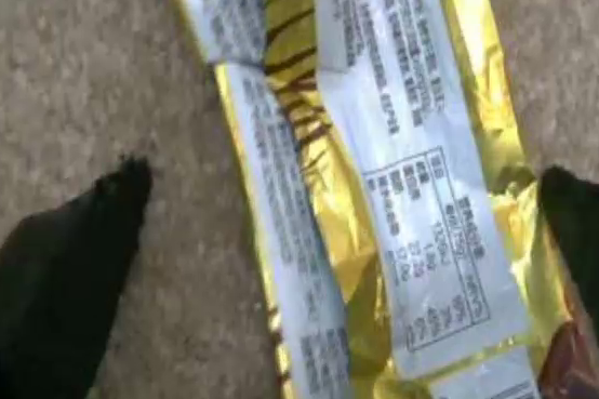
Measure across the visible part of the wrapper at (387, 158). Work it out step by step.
Physical size ≈ 6.9 cm
Opposite edges: (249, 194), (516, 126)
Apparent size = √((516 - 249)² + (194 - 126)²) = 276 px
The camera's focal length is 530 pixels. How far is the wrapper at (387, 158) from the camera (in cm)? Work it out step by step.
Depth = focal length · physical size / apparent size = 530 · 6.9 / 276 = 13.2 cm
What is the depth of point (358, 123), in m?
0.132
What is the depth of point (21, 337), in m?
0.076
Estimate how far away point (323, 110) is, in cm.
13.2
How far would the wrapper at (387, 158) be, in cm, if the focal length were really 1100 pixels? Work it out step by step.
Depth = focal length · physical size / apparent size = 1100 · 6.9 / 276 = 27.5 cm
